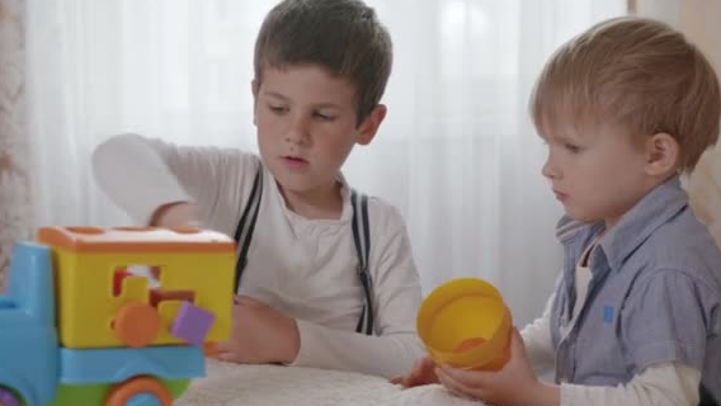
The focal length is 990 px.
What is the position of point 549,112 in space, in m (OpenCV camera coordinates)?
(0.24, -0.12, 1.27)

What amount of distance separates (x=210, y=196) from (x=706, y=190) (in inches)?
54.1

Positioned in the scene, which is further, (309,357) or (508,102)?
(508,102)

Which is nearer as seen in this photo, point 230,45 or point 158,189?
point 158,189

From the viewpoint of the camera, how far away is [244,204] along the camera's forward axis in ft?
4.84

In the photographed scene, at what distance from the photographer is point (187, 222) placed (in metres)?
1.03

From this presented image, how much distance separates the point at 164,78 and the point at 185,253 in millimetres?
1434

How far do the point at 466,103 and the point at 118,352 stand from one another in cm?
163

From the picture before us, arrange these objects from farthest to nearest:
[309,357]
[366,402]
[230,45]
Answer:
1. [230,45]
2. [309,357]
3. [366,402]

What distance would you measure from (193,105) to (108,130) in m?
0.19

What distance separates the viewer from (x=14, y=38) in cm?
206

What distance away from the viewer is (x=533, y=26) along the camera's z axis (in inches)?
91.7

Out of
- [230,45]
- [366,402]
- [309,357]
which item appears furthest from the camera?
[230,45]

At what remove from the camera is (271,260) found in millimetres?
1450

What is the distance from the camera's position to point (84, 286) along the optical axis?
751 mm

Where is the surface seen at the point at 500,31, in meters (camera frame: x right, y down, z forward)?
(0.33, -0.41, 2.33)

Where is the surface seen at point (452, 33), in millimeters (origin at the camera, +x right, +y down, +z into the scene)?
(213, -393, 2291)

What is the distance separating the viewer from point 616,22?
1.29 meters

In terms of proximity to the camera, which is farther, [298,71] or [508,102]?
[508,102]

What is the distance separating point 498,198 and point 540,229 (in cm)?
14

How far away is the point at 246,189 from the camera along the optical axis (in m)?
1.48

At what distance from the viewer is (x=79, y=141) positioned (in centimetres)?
213

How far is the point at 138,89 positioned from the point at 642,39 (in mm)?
1229
